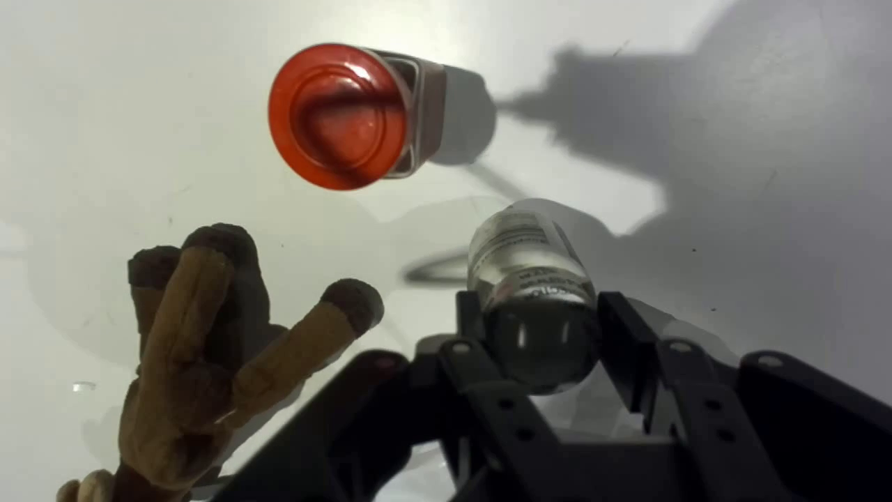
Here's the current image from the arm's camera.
need width of the orange lid near (339, 95)
Answer: About 0.043 m.
